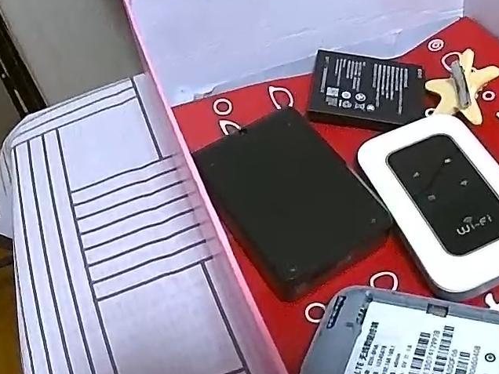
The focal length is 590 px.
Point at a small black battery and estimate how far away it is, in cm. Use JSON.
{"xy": [363, 92], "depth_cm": 32.1}
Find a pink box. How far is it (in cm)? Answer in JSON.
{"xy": [227, 14], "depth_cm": 29.0}
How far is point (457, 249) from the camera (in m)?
0.256
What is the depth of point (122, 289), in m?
0.282
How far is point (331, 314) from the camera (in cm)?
25.2
